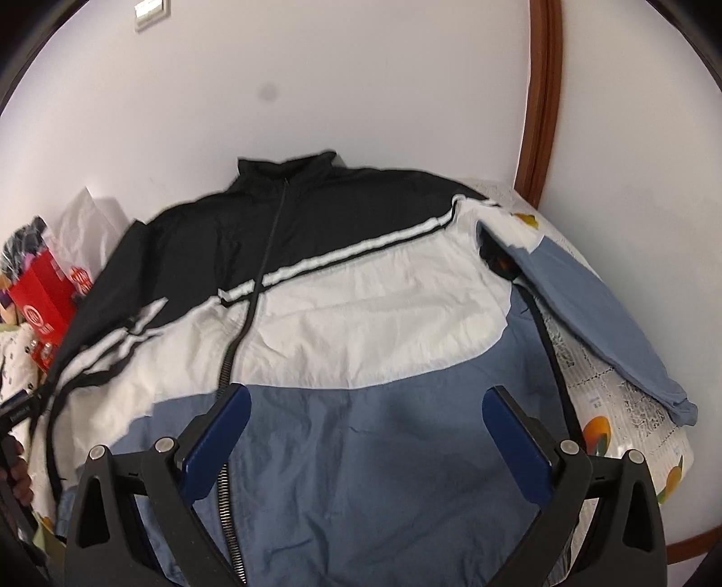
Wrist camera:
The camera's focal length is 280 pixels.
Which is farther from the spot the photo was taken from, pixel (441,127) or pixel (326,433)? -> pixel (441,127)
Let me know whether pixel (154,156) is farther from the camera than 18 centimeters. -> yes
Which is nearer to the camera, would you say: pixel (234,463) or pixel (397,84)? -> pixel (234,463)
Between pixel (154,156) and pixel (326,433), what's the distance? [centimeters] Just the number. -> 64.0
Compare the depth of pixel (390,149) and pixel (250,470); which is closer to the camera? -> pixel (250,470)
